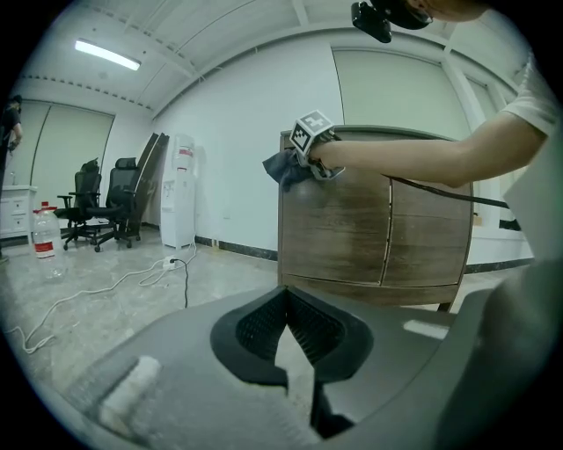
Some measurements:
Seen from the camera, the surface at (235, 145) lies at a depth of 1.153 m.
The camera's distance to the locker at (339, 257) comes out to 0.419 m.
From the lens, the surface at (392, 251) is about 0.352 m away.
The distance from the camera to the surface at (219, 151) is 1.230 m.
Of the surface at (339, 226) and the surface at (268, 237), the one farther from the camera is the surface at (268, 237).
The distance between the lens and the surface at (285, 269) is 0.489 m.
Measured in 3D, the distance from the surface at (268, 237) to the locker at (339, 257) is 0.744 m.
